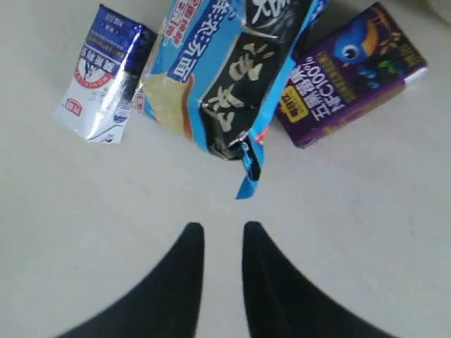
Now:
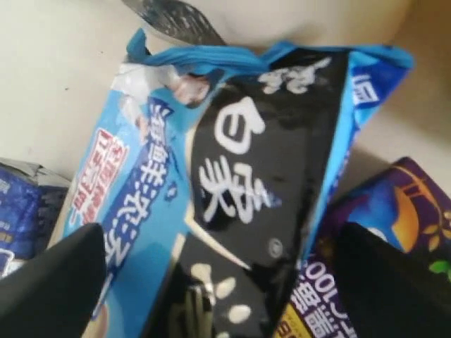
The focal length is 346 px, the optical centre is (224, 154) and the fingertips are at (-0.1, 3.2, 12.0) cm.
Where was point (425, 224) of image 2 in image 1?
[380, 40]
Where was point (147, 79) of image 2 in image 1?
out of view
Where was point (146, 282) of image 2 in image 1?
[216, 59]
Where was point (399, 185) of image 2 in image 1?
[370, 18]
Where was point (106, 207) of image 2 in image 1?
[189, 30]
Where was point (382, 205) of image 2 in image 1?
[358, 31]
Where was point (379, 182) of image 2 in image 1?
[359, 17]
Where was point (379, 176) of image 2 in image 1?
[359, 14]
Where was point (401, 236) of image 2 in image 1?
[366, 48]
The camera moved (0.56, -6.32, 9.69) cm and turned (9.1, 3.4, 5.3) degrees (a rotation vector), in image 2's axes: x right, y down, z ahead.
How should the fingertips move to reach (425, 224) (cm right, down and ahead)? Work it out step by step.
Match in image 1: (380, 40)
Lens distortion: small
Without the rotation = (380, 40) rotated by (-9.1, -3.4, -5.3) degrees = (342, 88)
Shift in y = 88 - 224 = -136 px
Pixels from centre = 88 - 154 = -66 px
Depth = (focal length * move down - pixels from centre * move ahead) / shift = (346 * (-6.32) - (-66) * 9.69) / (-136) = (-2186.72 - (-639.54)) / (-136) = -1547.18 / (-136) = 11.4 cm
Right of the camera = (x - centre x) * depth / focal length = (425 - 224) * 11.4 / 346 = 6.6 cm
Down from the camera = (y - centre y) * depth / focal length = (224 - 154) * 11.4 / 346 = 2.3 cm
From the fingertips = (right, down, depth) - fingertips = (6.6, 2.3, 11.4) - (-0.1, 3.2, 12.0) = (6.7, -0.9, -0.6) cm
Between the fingers? no
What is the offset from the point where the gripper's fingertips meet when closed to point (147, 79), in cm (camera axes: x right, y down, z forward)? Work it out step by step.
Match in image 1: out of view, so can't triangulate
Estimated depth: about 11.9 cm
Right of the camera = (x - centre x) * depth / focal length = (147 - 224) * 11.9 / 346 = -2.6 cm
Down from the camera = (y - centre y) * depth / focal length = (79 - 154) * 11.9 / 346 = -2.6 cm
From the fingertips = (right, down, depth) - fingertips = (-2.6, -2.6, 11.9) - (-0.1, 3.2, 12.0) = (-2.5, -5.8, -0.1) cm
Between the fingers? no
